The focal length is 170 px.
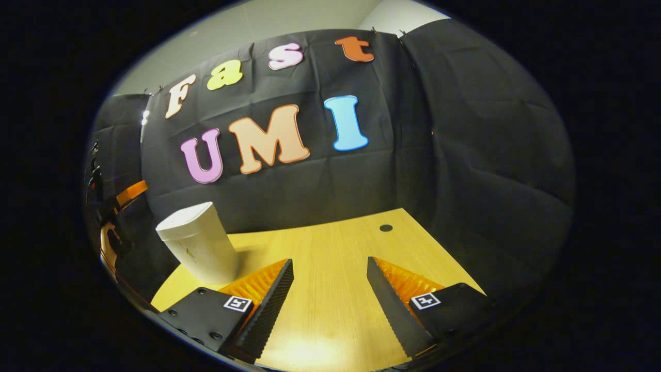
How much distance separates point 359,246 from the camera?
59.5 centimetres

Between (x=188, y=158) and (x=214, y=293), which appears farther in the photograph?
(x=188, y=158)

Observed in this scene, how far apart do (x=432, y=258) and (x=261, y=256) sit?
62.6cm

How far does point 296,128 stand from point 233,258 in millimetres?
665

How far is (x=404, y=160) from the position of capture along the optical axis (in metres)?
0.75

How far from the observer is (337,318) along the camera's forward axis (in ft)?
1.03

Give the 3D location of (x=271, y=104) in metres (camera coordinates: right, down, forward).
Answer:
(-0.246, -0.517, 0.638)

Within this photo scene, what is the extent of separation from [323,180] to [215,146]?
1.956 feet

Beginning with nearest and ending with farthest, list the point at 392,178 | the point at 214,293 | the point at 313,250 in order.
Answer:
the point at 214,293
the point at 313,250
the point at 392,178

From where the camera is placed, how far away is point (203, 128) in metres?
0.65

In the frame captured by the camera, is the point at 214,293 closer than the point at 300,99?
Yes

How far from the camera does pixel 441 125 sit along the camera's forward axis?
0.59m

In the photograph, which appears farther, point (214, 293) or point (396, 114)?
point (396, 114)

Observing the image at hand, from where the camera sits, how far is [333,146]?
723 mm

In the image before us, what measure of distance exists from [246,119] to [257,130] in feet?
0.31

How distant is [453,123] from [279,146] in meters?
0.82

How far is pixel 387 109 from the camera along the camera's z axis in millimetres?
652

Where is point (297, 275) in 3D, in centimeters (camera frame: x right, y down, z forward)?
(-8.8, 26.3, 49.4)

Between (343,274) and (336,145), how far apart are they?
0.59 meters

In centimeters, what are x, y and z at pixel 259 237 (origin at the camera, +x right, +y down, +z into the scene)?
(-32.2, 19.2, 78.2)

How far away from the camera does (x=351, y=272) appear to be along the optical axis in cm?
47.4

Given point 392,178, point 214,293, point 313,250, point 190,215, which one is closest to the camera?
point 214,293

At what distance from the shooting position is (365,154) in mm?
738
